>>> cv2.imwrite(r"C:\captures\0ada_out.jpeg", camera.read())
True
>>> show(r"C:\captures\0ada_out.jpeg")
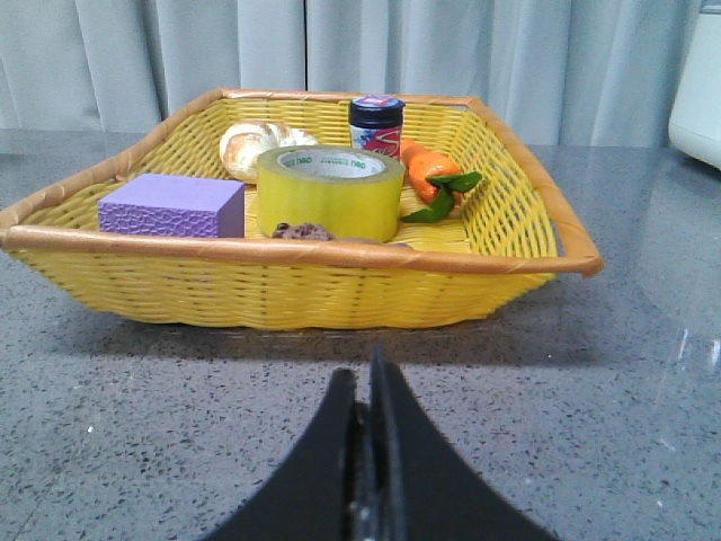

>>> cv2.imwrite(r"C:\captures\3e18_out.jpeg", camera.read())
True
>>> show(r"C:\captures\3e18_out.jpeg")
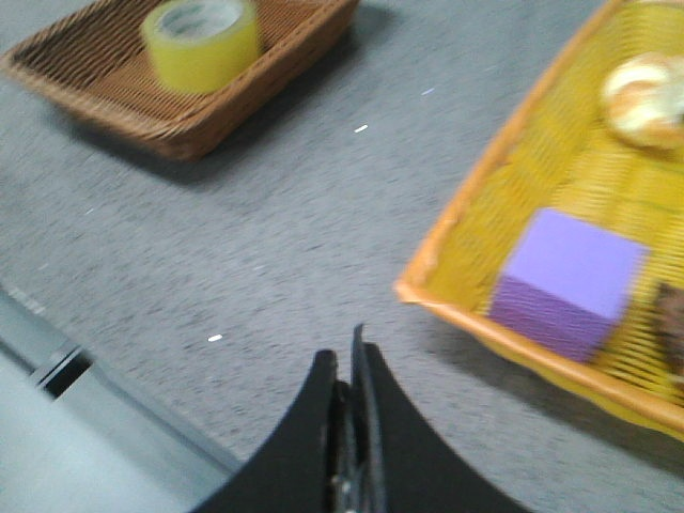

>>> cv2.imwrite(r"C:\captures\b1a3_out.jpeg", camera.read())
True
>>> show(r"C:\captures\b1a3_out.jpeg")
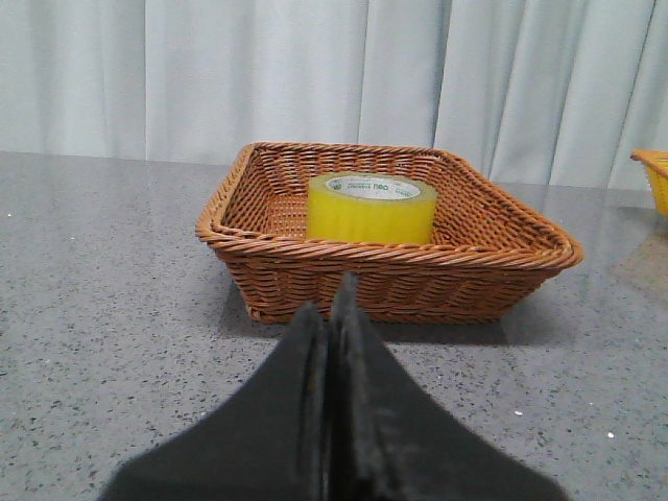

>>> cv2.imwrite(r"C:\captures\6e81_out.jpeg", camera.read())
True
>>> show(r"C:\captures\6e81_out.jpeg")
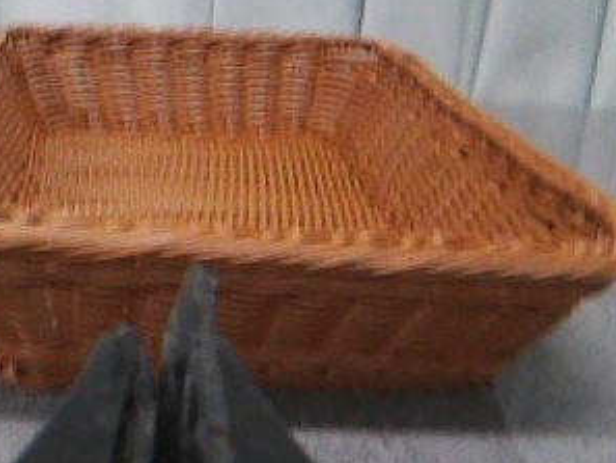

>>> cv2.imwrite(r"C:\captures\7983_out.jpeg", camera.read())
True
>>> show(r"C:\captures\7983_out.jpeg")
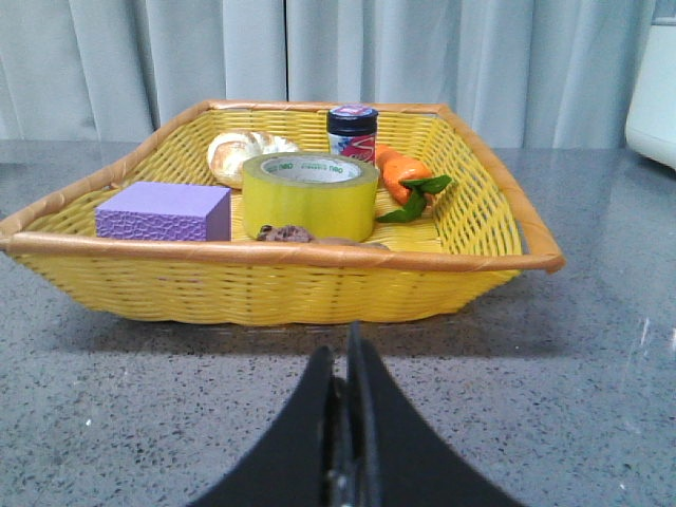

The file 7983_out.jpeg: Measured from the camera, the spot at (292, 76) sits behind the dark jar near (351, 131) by 249 millimetres.
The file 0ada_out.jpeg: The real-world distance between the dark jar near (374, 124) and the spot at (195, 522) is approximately 351 millimetres.
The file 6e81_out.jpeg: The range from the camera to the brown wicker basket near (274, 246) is 296 millimetres.
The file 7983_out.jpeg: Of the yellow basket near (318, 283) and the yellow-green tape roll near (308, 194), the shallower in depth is the yellow basket.
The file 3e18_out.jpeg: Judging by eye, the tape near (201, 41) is 494 millimetres from the camera.
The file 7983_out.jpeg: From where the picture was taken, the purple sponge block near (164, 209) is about 287 millimetres away.
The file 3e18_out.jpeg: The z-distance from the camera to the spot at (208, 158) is 484 millimetres.
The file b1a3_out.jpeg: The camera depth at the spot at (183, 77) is 736 millimetres.
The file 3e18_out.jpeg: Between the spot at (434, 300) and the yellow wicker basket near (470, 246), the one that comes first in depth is the spot at (434, 300).
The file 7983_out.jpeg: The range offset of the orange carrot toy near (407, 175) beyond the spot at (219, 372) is 193 millimetres.
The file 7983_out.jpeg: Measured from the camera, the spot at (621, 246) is 422 millimetres away.
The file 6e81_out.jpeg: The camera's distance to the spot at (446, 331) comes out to 334 millimetres.
